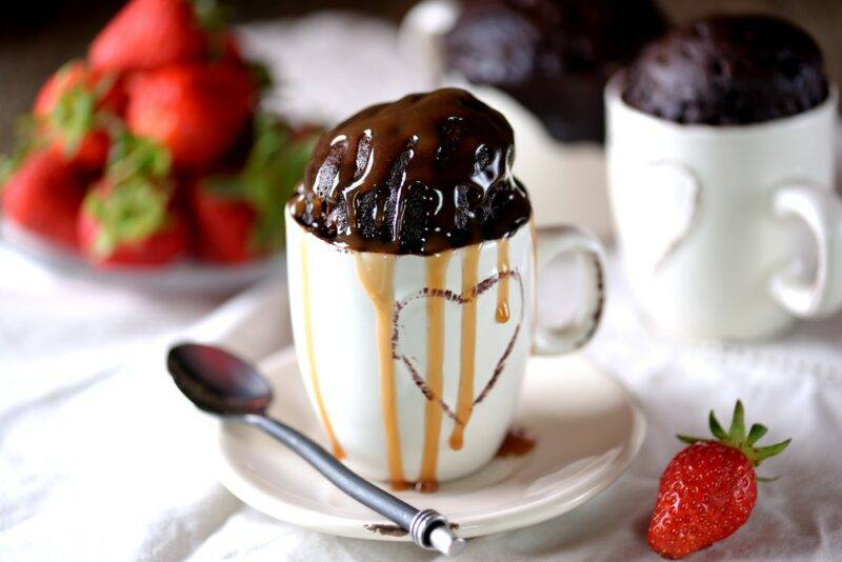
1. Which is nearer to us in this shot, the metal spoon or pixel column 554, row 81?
That's the metal spoon.
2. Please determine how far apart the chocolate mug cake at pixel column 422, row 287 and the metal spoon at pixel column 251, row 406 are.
About 9.5 centimeters.
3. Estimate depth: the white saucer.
I'd say 51.5 centimeters.
